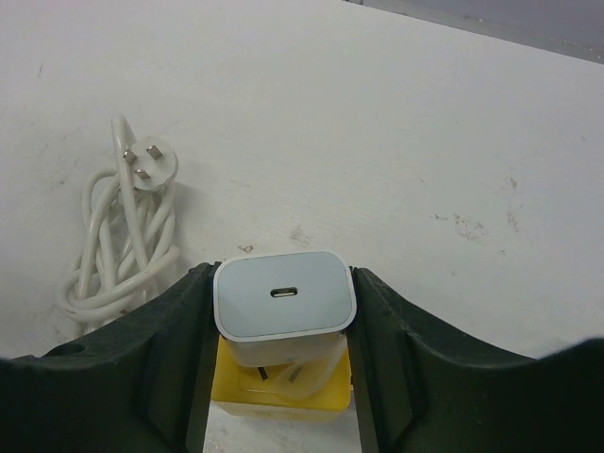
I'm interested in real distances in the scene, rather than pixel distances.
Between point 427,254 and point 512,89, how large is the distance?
18.2 cm

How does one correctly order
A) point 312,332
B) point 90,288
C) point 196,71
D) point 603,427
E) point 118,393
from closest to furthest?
point 603,427 < point 118,393 < point 312,332 < point 90,288 < point 196,71

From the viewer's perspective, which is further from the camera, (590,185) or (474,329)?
(590,185)

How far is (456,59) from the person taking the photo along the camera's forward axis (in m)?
0.374

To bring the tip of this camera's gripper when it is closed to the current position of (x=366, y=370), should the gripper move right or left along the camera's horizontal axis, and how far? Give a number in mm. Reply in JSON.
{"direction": "right", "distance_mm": 26}

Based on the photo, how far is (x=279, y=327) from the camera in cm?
11.8

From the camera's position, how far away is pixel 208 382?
0.131m

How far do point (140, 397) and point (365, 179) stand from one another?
26.3cm

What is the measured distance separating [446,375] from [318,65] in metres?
0.353

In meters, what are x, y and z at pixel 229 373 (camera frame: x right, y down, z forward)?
(-0.030, 0.061, 0.170)

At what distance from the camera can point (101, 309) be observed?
0.753 feet

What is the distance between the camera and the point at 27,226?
300mm

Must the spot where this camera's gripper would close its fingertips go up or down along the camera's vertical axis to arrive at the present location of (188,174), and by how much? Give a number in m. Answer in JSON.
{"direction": "up", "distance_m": 0.059}

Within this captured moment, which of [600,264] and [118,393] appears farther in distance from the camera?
[600,264]

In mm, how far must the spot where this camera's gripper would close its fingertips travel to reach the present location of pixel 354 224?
158

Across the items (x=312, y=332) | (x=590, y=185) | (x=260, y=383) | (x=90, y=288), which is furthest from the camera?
(x=590, y=185)

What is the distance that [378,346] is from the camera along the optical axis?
0.106 metres

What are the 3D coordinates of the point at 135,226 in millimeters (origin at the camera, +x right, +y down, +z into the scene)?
(-106, 0, 257)

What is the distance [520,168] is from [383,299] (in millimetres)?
266

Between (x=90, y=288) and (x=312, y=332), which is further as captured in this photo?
(x=90, y=288)

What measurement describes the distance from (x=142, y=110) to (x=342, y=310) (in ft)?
0.986

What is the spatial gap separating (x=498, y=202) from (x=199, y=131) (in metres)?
0.241

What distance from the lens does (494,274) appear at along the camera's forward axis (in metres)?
0.281

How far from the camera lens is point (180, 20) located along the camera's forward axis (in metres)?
0.403

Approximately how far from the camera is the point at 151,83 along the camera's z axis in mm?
364

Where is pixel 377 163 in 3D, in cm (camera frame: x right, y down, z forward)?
(5.9, -4.9, 32.3)

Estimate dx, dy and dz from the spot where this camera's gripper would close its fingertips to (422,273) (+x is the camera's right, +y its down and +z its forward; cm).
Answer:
(8.9, 1.4, 13.3)
